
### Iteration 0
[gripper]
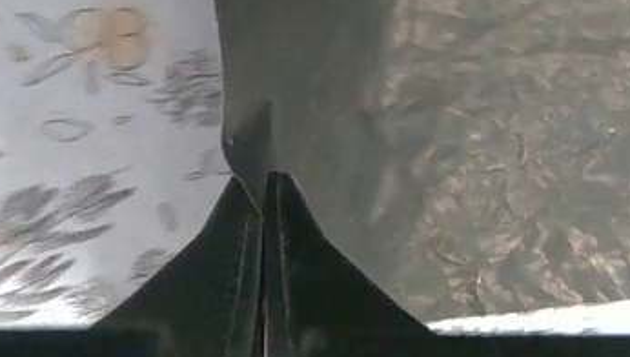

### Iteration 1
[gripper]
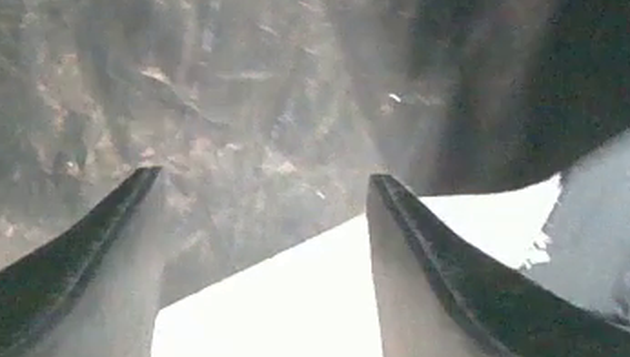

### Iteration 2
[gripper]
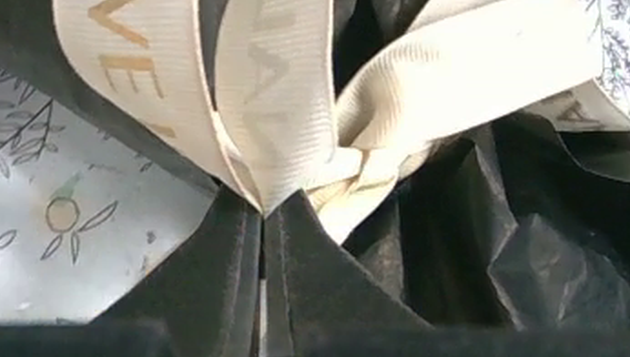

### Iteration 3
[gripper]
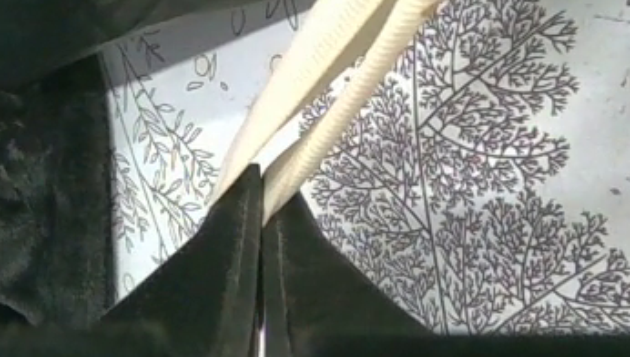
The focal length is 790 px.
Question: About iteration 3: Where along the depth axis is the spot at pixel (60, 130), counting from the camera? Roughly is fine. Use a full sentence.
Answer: From the lens, the spot at pixel (60, 130) is about 242 mm away.

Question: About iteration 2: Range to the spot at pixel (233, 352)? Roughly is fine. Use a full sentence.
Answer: The camera's distance to the spot at pixel (233, 352) comes out to 72 mm.

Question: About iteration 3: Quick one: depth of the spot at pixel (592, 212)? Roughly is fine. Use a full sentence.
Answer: Relative to the camera, the spot at pixel (592, 212) sits at a depth of 147 mm.

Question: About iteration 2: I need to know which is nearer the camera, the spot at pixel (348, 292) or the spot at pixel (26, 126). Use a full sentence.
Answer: From the camera's viewpoint, the closer of the spot at pixel (348, 292) and the spot at pixel (26, 126) is the spot at pixel (348, 292).

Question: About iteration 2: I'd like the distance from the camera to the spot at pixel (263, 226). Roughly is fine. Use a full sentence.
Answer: The spot at pixel (263, 226) appears at a camera distance of 114 mm.

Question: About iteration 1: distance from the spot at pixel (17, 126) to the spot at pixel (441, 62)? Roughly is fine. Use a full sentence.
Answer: The 3D distance between the spot at pixel (17, 126) and the spot at pixel (441, 62) comes to 142 mm.

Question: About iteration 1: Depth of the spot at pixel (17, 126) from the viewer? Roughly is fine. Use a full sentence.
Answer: The camera depth at the spot at pixel (17, 126) is 246 mm.

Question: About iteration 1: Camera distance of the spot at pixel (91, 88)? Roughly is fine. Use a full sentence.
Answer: The spot at pixel (91, 88) has a depth from the camera of 245 mm.

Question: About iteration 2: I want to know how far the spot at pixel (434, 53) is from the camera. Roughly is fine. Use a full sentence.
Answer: The spot at pixel (434, 53) sits 150 mm from the camera.

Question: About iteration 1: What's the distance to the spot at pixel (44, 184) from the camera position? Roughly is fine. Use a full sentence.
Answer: From where the picture was taken, the spot at pixel (44, 184) is about 260 mm away.

